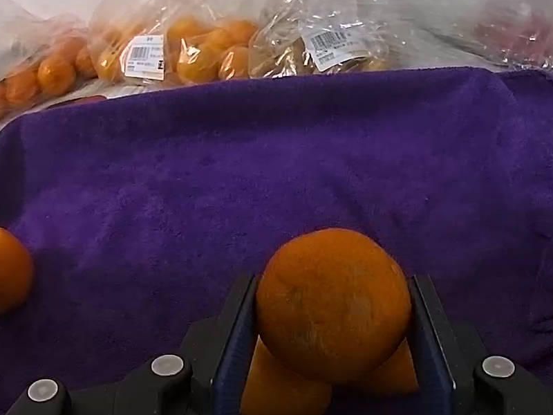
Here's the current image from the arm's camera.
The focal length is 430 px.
1. So to get the towel located at <138, 203> to the orange located at <330, 294>, are we moving it closer to the camera or farther from the camera?
closer
2. To place the orange located at <330, 294> at the towel located at <138, 203>, would a person move it down or up in the picture?
up
3. In image coordinates, is the orange located at <330, 294> located right or left of the towel located at <138, 203>?
right
